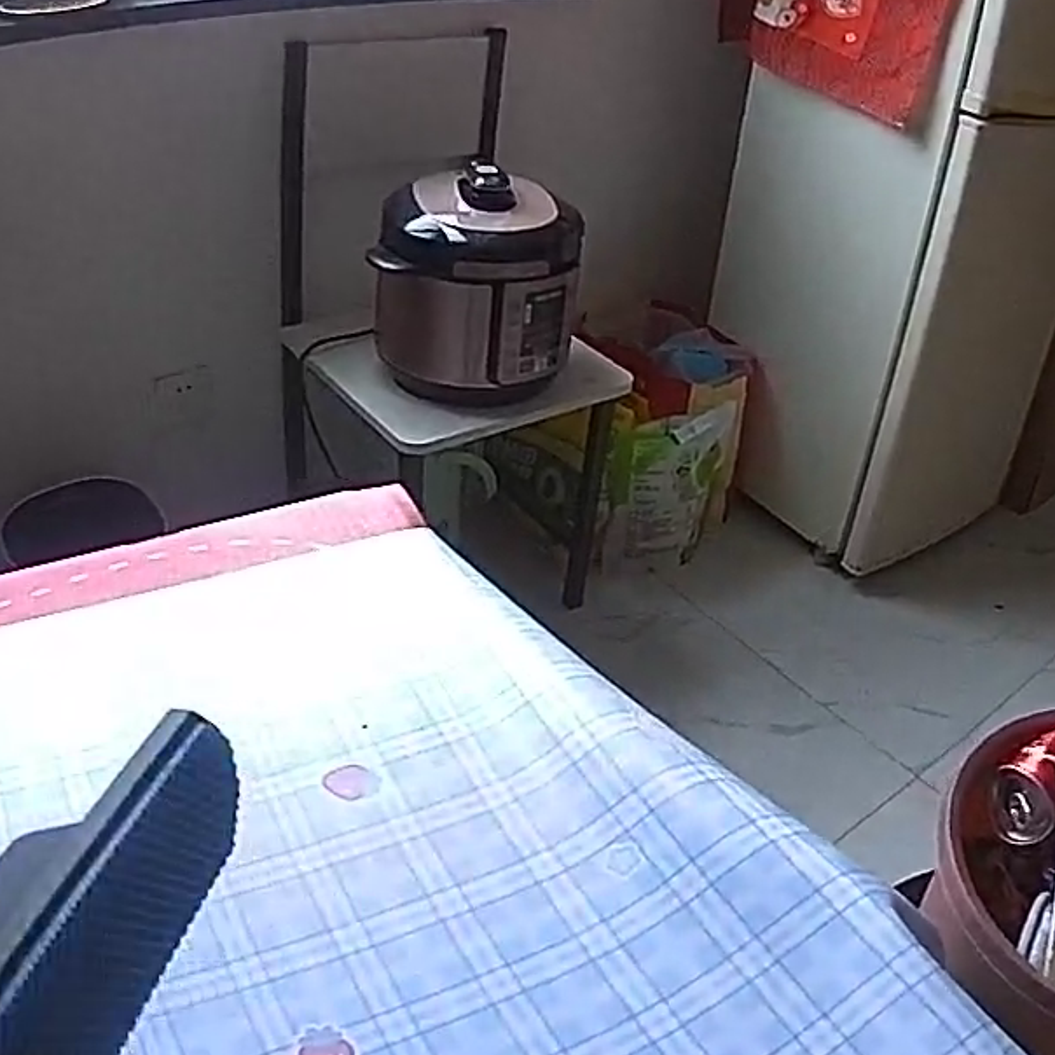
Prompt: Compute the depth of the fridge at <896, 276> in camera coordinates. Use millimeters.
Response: 1653 millimeters

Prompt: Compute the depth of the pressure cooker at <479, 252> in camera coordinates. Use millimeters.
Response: 1285 millimeters

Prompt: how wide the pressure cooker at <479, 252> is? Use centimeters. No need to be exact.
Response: 26 centimeters

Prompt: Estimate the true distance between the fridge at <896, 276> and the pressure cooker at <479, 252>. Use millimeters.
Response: 693 millimeters

